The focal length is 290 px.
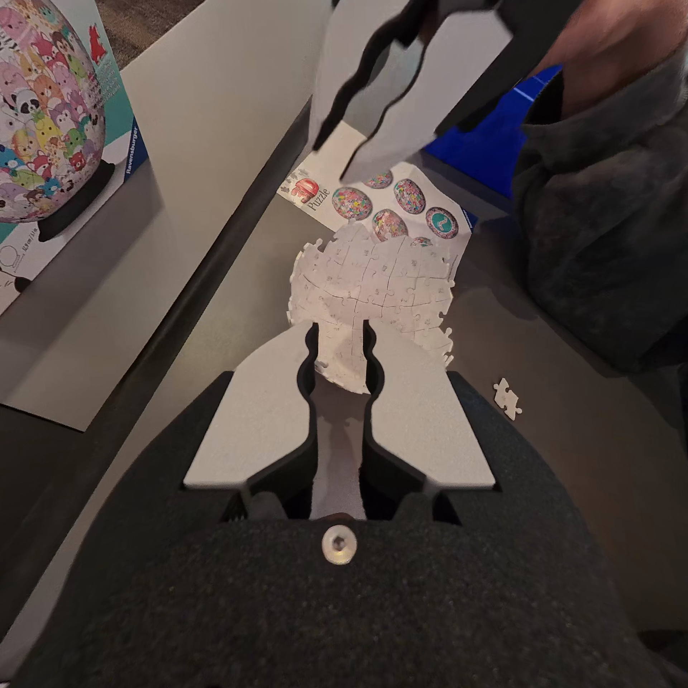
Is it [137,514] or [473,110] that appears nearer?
[137,514]

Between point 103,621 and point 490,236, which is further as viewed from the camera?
point 490,236

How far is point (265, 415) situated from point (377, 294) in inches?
6.82

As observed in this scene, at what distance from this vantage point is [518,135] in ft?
1.08

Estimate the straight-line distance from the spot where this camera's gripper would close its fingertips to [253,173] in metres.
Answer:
0.24

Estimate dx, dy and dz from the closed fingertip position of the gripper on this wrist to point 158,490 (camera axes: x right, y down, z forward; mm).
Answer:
(-38, 40, -82)

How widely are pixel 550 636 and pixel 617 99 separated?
281 mm

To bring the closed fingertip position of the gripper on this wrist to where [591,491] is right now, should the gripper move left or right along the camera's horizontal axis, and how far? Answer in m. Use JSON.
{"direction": "right", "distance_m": 0.258}

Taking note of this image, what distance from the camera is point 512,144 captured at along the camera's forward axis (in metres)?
0.34

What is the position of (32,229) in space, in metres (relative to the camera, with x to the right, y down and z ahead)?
(-0.207, -0.076, 0.192)

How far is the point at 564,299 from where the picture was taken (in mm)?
333

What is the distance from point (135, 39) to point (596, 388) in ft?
5.92

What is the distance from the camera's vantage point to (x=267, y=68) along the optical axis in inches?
13.41

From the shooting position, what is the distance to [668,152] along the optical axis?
19.7 centimetres

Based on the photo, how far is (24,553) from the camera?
0.551ft

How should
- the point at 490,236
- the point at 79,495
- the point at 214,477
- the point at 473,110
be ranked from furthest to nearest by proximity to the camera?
the point at 490,236 → the point at 79,495 → the point at 473,110 → the point at 214,477

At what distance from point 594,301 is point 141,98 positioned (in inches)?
20.09

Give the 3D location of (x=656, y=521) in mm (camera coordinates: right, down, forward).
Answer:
(340, 193, 314)

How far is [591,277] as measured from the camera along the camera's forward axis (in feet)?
0.98

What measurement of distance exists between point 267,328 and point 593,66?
281mm

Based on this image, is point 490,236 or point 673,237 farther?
point 490,236

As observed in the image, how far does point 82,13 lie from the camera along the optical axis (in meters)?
0.17

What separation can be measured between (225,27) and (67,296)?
366 mm

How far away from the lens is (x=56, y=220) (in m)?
0.21

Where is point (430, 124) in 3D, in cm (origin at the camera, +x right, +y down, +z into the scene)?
(4.2, -10.6, 14.0)

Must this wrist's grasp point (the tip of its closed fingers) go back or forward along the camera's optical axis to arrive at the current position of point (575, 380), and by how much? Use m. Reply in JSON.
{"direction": "forward", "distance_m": 0.197}

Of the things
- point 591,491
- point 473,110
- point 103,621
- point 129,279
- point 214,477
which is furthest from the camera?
point 591,491
